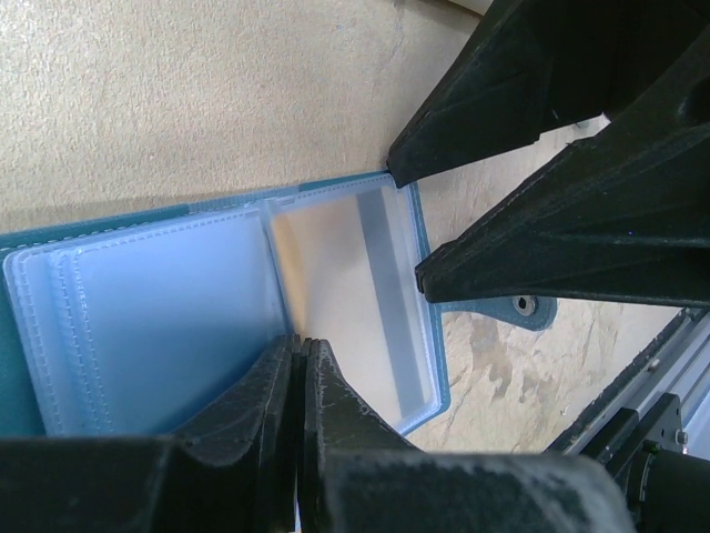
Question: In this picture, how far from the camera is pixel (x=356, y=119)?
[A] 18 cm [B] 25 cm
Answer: [A] 18 cm

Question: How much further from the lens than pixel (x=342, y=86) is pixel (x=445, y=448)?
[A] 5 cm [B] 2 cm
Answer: [A] 5 cm

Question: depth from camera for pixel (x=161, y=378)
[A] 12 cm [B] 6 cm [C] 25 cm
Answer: [A] 12 cm

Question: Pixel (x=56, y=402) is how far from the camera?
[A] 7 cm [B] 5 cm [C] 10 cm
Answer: [C] 10 cm

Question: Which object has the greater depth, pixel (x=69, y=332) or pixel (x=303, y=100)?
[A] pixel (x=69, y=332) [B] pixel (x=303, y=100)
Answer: [B] pixel (x=303, y=100)

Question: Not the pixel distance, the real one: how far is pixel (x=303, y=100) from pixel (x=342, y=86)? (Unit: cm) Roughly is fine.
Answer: 2 cm

